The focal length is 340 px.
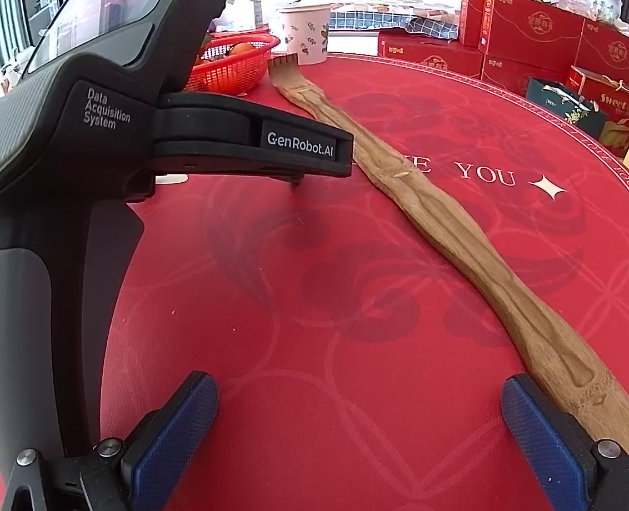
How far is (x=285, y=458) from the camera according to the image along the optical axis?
98 millimetres

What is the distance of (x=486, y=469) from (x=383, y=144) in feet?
0.627

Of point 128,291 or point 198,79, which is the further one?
point 198,79

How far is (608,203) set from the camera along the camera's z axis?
0.572ft

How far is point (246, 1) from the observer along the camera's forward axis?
4.624 feet

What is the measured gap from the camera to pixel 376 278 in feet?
0.481

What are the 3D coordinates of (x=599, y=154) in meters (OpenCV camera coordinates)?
(0.257, -0.101, 0.225)

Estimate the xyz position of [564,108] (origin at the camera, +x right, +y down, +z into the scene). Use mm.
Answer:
(811, -517, 845)

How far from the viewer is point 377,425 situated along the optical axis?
102 millimetres

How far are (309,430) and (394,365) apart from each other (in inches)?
1.52

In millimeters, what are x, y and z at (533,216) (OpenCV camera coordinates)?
(125, -25, 168)

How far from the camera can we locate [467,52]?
3.578ft

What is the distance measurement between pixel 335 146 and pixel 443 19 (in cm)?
158.2

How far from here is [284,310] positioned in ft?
0.457

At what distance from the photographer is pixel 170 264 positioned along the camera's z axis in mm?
165

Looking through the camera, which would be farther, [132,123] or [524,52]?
[524,52]

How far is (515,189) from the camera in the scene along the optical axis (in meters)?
0.186

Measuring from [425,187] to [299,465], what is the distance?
0.148 m

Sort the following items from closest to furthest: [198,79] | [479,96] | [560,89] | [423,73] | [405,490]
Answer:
[405,490] → [198,79] → [479,96] → [423,73] → [560,89]

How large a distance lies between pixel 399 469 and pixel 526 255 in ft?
0.391

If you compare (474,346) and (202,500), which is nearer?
(202,500)

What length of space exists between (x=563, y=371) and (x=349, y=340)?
0.276 ft

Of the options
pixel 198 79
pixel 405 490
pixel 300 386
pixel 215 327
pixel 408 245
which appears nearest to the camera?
pixel 405 490
